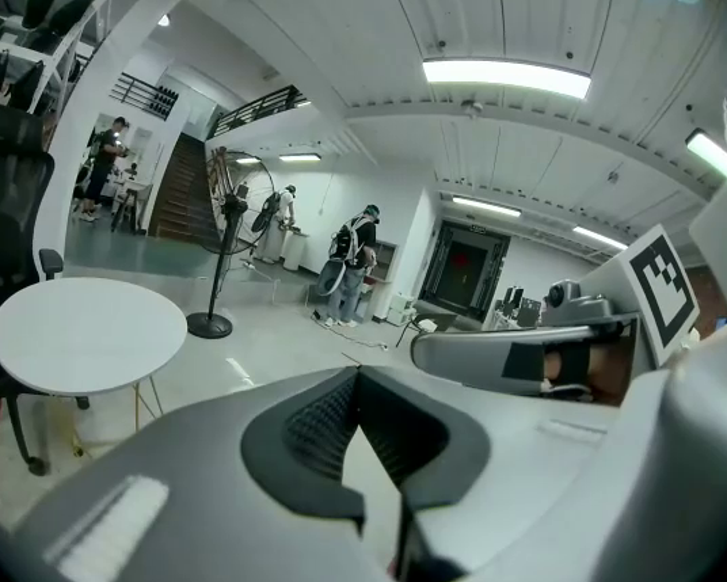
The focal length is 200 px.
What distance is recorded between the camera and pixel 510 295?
4.06m

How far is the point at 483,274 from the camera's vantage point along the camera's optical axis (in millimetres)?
5060

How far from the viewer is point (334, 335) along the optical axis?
7.706ft

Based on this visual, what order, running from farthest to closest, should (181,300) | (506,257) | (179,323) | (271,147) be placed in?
(506,257), (271,147), (181,300), (179,323)

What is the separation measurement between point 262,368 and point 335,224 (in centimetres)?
293.1

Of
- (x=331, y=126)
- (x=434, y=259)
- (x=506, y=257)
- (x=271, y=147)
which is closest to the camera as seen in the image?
(x=331, y=126)

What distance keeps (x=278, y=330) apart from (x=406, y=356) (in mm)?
1477

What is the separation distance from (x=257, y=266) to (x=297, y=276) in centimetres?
70.2

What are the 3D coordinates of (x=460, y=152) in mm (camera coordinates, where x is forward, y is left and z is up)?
(2422, -1439, 1985)

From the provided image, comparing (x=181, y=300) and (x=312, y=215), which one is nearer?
(x=181, y=300)

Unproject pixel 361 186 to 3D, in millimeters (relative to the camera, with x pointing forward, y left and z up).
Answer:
(3426, 32, 1904)

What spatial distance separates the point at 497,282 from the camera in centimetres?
466.7

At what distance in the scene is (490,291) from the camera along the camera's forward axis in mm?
4880

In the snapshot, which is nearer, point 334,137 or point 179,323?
point 179,323

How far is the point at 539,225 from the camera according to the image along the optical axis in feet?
11.59

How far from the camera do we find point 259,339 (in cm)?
168.0

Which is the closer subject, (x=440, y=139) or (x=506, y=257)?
(x=440, y=139)

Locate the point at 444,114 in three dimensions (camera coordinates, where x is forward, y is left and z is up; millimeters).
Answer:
(1589, -859, 1805)

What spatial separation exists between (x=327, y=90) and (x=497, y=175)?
9.199 ft

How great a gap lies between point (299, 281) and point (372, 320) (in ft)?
4.34

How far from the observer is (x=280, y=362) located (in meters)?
1.49

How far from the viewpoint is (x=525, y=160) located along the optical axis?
6.452ft

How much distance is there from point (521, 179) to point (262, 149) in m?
5.59
